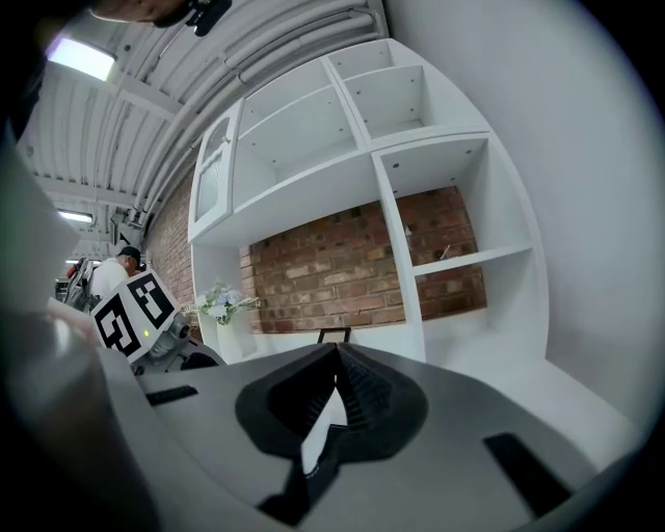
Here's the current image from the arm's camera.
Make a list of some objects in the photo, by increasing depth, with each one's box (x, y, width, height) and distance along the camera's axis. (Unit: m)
- flower bouquet: [183, 282, 77, 43], 0.448 m
- white vase: [216, 315, 41, 50], 0.485 m

